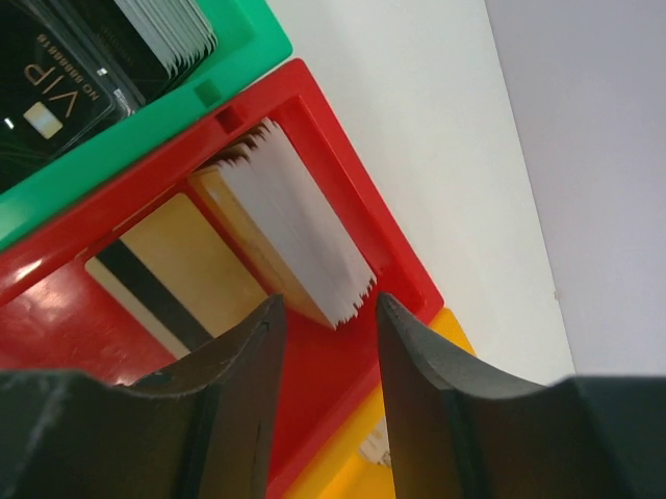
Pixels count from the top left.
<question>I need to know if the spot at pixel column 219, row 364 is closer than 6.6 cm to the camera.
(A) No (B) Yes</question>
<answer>(A)</answer>
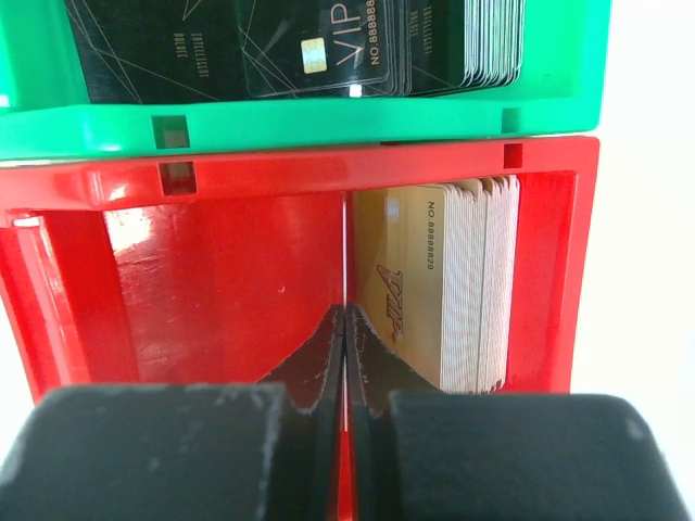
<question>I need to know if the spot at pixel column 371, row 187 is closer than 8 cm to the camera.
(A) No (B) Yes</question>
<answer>(A)</answer>
